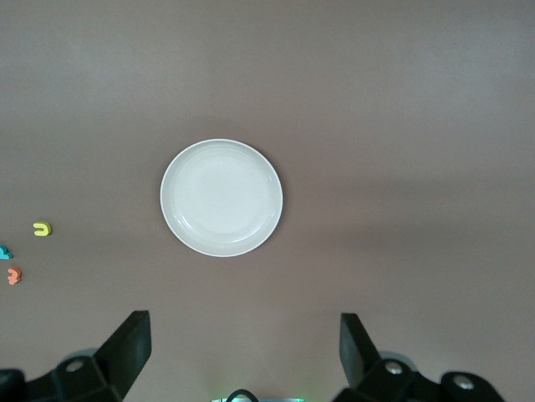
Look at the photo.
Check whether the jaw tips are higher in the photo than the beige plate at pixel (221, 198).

No

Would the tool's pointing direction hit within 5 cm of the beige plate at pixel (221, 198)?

No

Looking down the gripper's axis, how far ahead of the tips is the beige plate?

Around 38.9 cm

